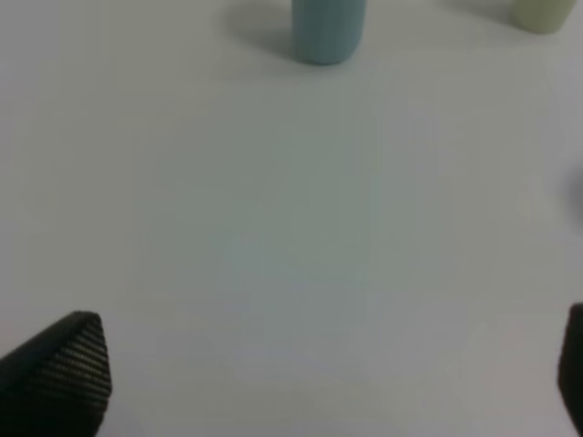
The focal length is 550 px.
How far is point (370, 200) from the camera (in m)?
0.389
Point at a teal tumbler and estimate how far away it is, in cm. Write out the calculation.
Position in the image: (329, 26)
Edges: (293, 32), (362, 32)
Span in pixels = 362 - 293 = 69 px
Actual span ≈ 5.7 cm
Depth = focal length × actual span / span in pixels = 550 × 5.7 / 69 = 45.4 cm
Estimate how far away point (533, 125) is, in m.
0.434
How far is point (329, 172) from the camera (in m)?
0.405
